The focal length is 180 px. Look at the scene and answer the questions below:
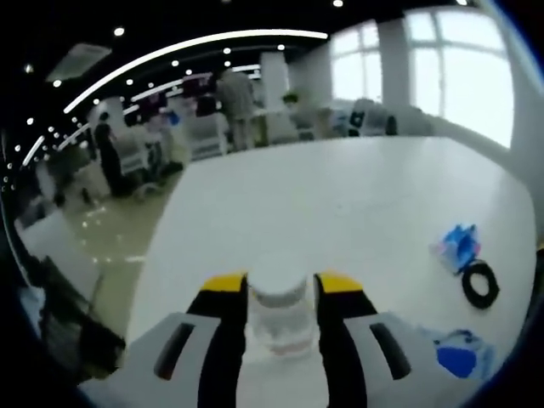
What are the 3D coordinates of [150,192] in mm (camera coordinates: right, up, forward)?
(-1981, 116, 2287)

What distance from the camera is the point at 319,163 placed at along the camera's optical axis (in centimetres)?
64.4

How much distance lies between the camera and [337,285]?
0.269ft

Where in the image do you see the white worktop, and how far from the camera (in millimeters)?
[340,212], 390 millimeters

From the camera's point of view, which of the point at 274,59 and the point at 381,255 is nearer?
the point at 381,255

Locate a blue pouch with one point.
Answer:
[457,246]

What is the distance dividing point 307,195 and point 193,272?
323 millimetres

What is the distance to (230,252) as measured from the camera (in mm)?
317

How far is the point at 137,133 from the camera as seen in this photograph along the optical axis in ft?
5.713

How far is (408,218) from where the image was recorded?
34.4 cm

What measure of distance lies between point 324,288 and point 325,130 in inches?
114.48

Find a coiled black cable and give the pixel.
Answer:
(480,283)

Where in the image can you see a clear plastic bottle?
(279, 310)

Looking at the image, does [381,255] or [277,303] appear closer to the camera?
[277,303]

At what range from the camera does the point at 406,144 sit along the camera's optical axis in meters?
0.865

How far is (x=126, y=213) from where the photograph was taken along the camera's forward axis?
6.101 feet

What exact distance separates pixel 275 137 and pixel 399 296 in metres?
2.779

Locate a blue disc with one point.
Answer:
(463, 357)

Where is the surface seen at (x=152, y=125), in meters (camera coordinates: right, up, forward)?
(-2.230, 1.317, 2.415)

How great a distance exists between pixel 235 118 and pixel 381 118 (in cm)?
188.0

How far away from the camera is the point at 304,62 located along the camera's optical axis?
4.372 metres

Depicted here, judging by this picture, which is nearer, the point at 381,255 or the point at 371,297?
the point at 371,297
